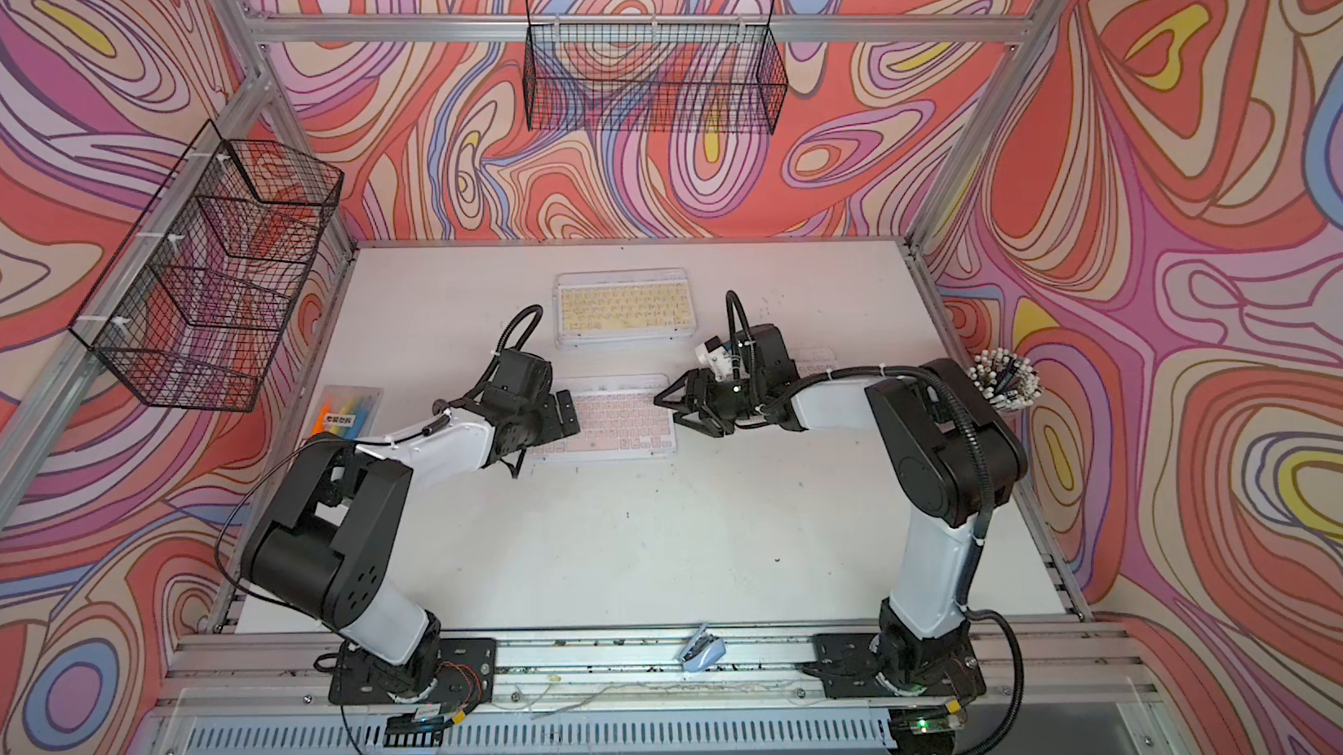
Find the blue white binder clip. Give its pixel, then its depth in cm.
(703, 650), 74.9 cm
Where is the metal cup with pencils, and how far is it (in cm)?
(1007, 378), 84.4 cm
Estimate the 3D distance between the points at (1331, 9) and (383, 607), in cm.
103.3
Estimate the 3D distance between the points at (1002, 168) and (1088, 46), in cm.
23.3
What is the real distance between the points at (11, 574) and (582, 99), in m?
0.924
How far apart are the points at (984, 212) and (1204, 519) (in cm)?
55.4
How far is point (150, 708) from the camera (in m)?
0.725
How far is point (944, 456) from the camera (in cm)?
52.3
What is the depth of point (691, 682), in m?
0.744
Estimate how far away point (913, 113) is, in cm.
104.8
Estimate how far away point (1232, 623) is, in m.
0.644
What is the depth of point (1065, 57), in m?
0.863
